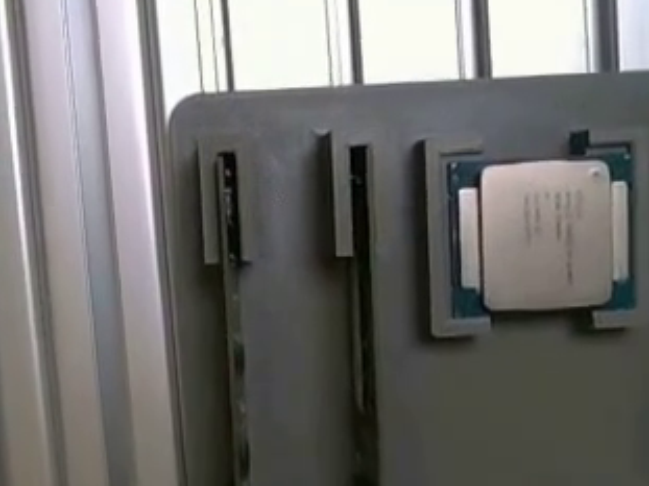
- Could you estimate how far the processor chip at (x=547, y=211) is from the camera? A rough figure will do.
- 23 centimeters
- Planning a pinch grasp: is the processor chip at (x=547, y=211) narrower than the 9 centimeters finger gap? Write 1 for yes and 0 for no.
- 1
